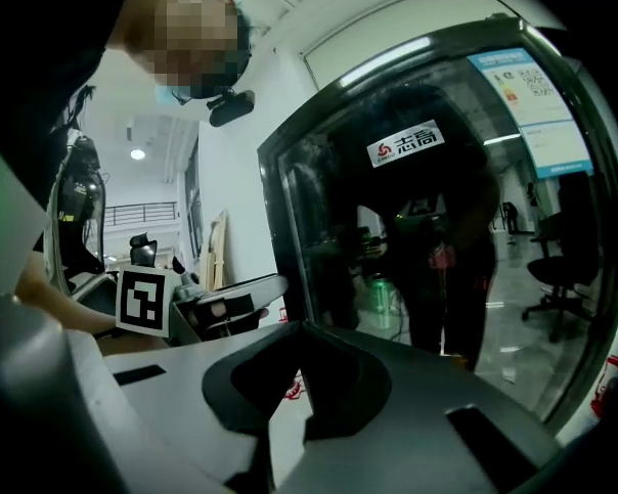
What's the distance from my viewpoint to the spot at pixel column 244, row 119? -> 1173 mm
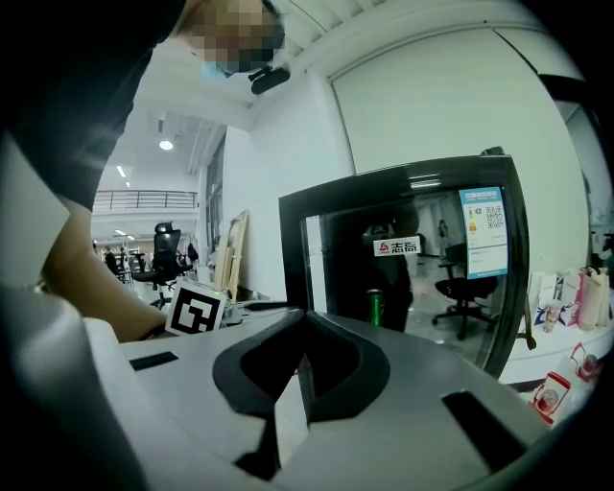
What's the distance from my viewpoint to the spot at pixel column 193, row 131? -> 3192 mm
